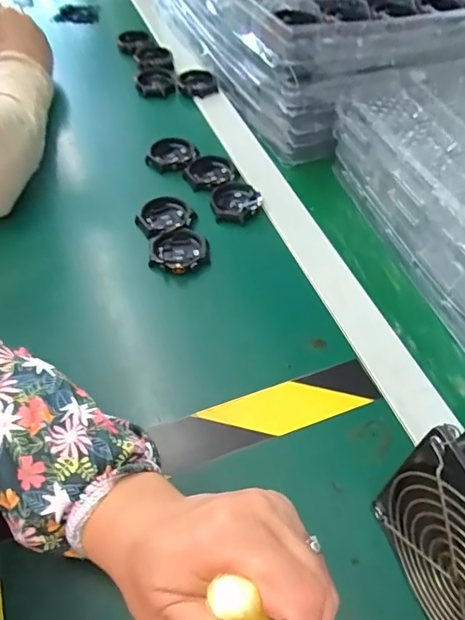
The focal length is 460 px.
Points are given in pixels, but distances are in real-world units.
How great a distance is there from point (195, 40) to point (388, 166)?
386mm

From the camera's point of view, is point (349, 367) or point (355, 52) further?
point (355, 52)

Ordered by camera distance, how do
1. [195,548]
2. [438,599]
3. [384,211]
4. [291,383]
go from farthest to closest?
[384,211] > [291,383] > [438,599] > [195,548]

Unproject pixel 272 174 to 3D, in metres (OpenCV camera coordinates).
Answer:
(0.046, -0.148, 0.538)

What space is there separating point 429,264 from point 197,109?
392 mm

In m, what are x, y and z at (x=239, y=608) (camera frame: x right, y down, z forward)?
(0.002, 0.098, 0.139)

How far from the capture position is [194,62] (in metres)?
0.675

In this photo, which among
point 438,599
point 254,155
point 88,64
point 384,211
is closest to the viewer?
point 438,599

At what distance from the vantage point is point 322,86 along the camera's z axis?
0.495 m

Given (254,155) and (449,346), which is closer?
(449,346)

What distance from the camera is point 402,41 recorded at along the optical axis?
51.2 centimetres

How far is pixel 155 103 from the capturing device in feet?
2.148

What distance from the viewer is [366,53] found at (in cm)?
49.4

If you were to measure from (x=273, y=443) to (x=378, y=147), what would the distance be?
288mm

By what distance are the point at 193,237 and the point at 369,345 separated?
197 millimetres

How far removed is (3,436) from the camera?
23.9cm

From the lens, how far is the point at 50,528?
8.67 inches

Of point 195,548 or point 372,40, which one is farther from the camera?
point 372,40

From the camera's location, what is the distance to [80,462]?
22.5cm

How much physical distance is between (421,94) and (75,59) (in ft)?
1.865

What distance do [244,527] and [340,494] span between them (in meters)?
0.156

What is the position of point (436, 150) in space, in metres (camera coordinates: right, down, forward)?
(0.194, -0.149, 0.450)

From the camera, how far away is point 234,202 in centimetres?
48.9
